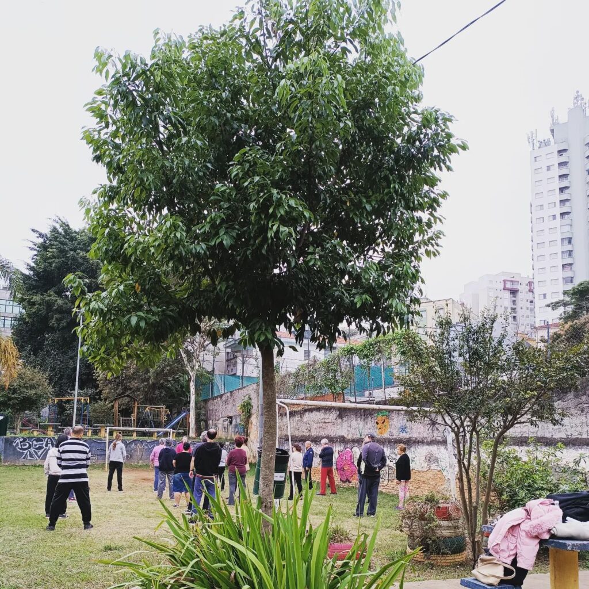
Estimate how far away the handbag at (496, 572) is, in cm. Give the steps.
Edges: (477, 559), (513, 578)
Physical size ≈ 35.8 cm
Apparent size = sqrt((513 - 477)^2 + (578 - 559)^2) = 41 px
Focal length ≈ 610 px
Depth = focal length * physical size / apparent size = 610 * 35.8 / 41 = 532.6 cm
